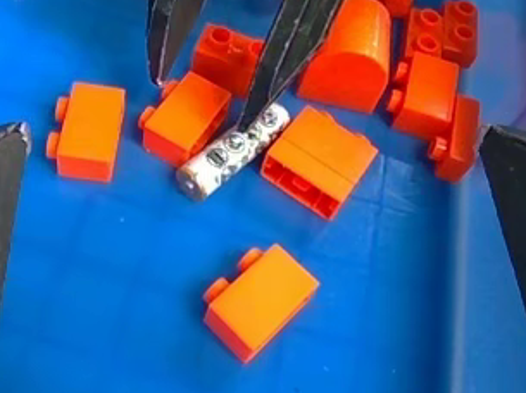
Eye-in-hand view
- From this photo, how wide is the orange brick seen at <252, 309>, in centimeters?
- About 1.8 cm, judging by the image.
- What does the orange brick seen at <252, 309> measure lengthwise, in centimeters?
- Looks like 3.2 cm.
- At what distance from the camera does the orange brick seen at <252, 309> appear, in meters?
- It's about 0.193 m away.
